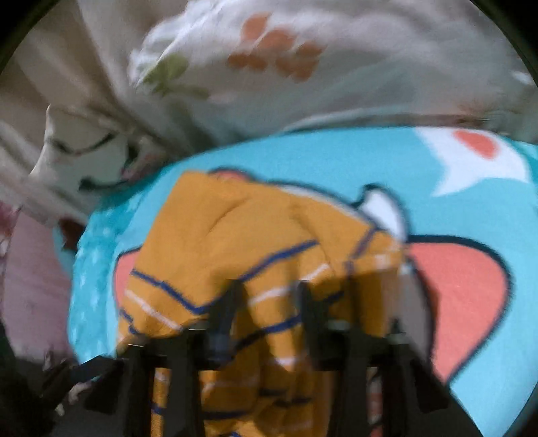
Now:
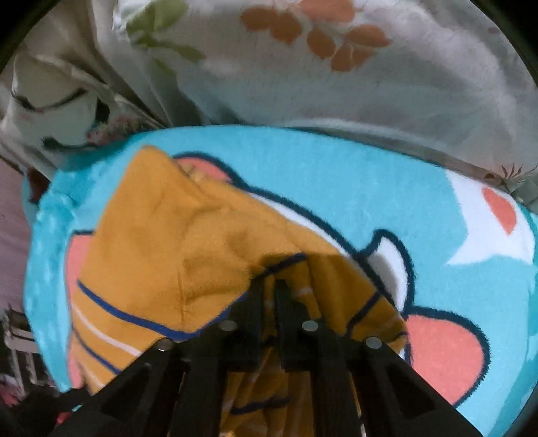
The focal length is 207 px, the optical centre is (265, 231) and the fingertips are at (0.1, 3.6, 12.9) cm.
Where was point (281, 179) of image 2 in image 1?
[286, 169]
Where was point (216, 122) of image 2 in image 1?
[228, 142]
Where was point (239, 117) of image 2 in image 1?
[246, 133]
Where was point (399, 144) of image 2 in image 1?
[369, 120]
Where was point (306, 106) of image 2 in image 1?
[291, 112]
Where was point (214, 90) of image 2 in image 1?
[223, 117]
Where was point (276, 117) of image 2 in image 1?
[273, 127]
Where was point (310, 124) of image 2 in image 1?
[298, 125]
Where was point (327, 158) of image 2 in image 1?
[316, 146]
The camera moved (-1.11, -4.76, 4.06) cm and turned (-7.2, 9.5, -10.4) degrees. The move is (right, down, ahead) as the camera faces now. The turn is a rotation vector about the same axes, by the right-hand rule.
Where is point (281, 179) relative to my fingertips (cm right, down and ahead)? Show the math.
Match in image 1: (286, 169)
Lens distortion: small
Corrected for the turn = (286, 169) rotated by (7.2, -9.5, 10.4) degrees = (266, 142)
Shift in y = 142 - 179 = -37 px
Pixels from centre = 142 - 231 = -89 px
Depth = (focal length · move down - pixels from centre · move ahead) / shift = (207 · (-4.76) - (-89) · 4.06) / (-37) = (-985.32 - (-361.34)) / (-37) = -623.98 / (-37) = 16.9 cm
Right of the camera = (x - centre x) · depth / focal length = (281 - 265) · 16.9 / 207 = 1.3 cm
Down from the camera = (y - centre y) · depth / focal length = (179 - 231) · 16.9 / 207 = -4.2 cm
Offset = (right, down, depth) - fingertips = (1.3, -4.2, 16.9) - (0.1, 3.6, 12.9) = (1.2, -7.8, 4.0) cm
Would closing now pinch that exact spot? no
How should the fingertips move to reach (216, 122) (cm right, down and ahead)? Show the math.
Match in image 1: (228, 142)
Lens distortion: too large to triangulate
Depth by eye ≈ 22.5 cm
Right of the camera ≈ -6.1 cm
Down from the camera ≈ -13.5 cm
Offset = (right, down, depth) - fingertips = (-6.1, -13.5, 22.5) - (0.1, 3.6, 12.9) = (-6.2, -17.1, 9.6) cm
Would closing now pinch that exact spot? no
